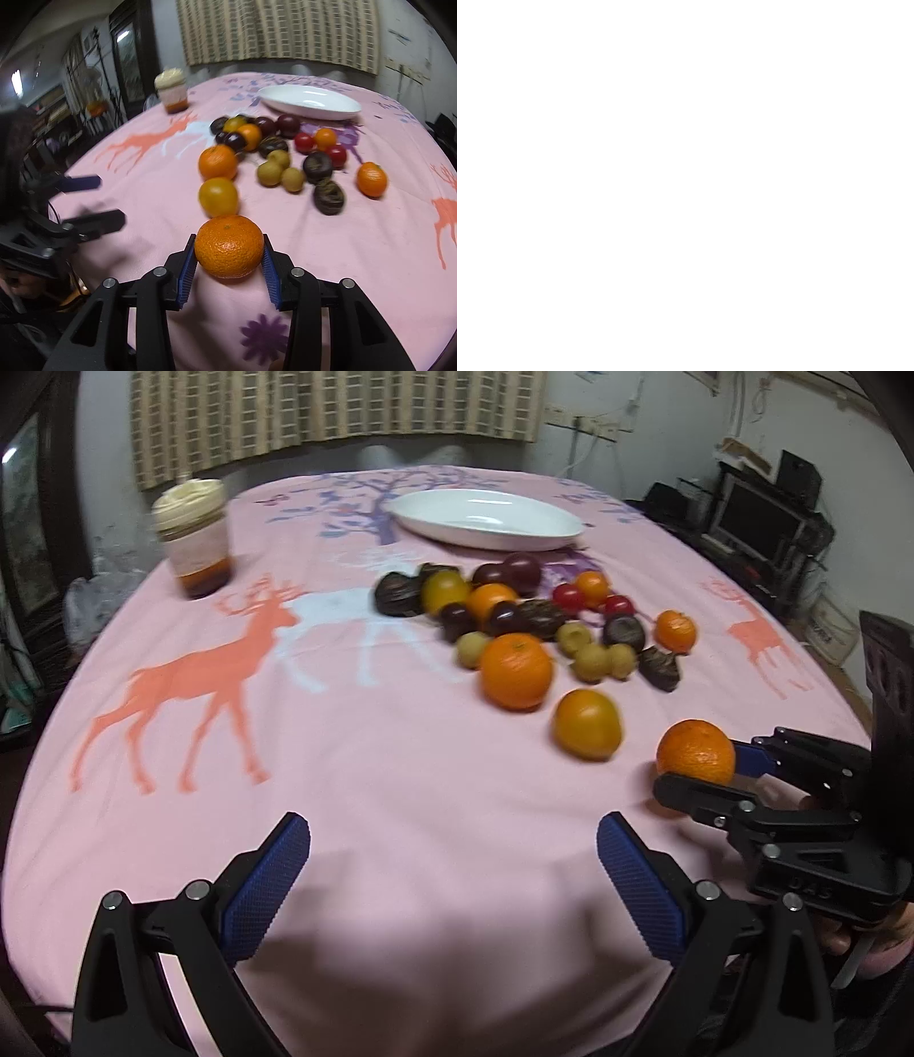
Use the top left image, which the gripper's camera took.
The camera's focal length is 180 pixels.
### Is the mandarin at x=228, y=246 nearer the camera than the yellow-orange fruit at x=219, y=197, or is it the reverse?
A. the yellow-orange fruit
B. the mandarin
B

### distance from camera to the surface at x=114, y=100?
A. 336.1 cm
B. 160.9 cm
B

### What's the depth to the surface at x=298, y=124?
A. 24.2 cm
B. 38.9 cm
A

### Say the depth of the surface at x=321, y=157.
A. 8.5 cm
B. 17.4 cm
B

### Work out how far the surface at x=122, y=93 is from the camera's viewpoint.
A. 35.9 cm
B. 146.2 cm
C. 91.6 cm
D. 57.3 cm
B

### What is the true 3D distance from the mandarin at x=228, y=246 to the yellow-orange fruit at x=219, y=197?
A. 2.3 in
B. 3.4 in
A

